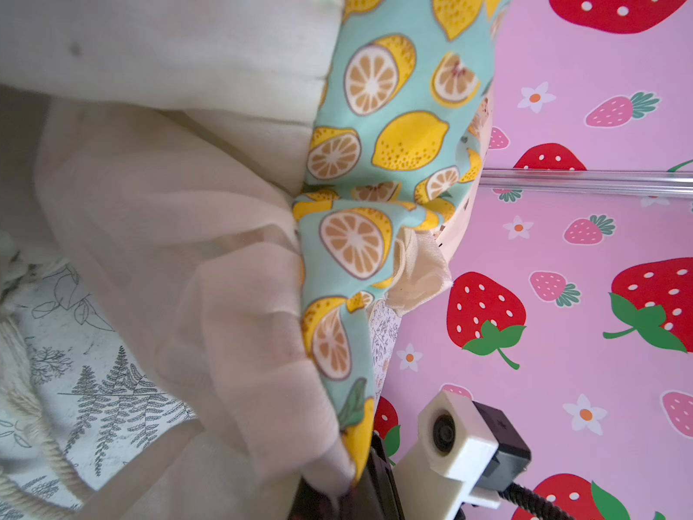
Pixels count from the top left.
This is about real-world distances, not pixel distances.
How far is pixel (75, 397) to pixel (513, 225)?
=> Looks like 807 millimeters.
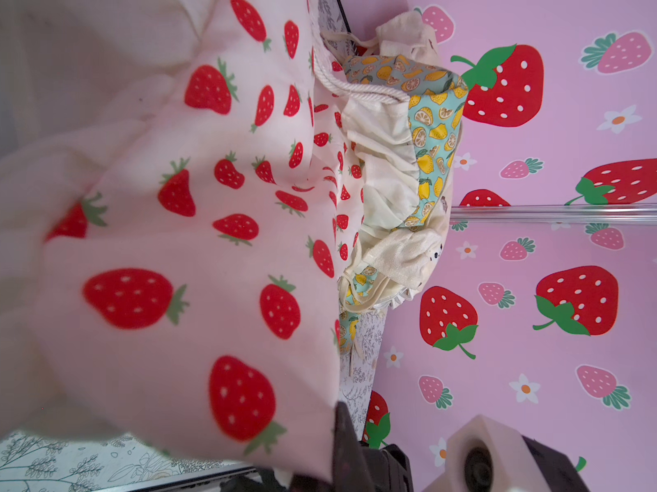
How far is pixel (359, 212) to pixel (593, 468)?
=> Looks like 744 millimeters.
